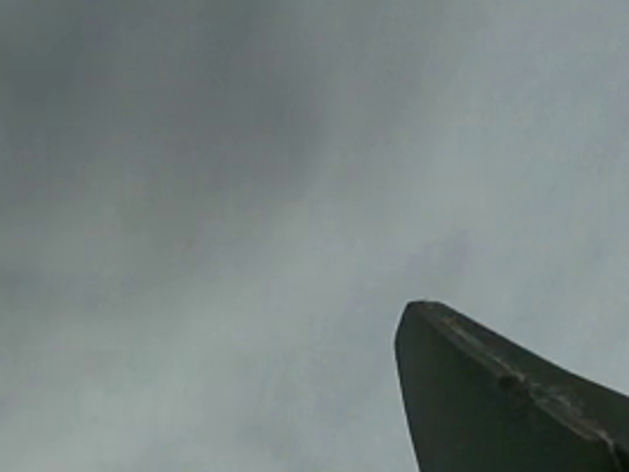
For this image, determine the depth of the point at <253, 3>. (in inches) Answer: Looks like 7.2in.
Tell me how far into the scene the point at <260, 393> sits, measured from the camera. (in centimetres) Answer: 23.3cm, roughly.
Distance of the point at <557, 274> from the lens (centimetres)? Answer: 23.5cm from the camera.
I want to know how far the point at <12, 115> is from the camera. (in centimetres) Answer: About 18.2cm from the camera.
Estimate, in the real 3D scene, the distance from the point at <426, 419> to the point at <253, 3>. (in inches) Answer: It's about 3.5in.
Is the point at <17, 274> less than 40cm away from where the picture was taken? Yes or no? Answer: yes
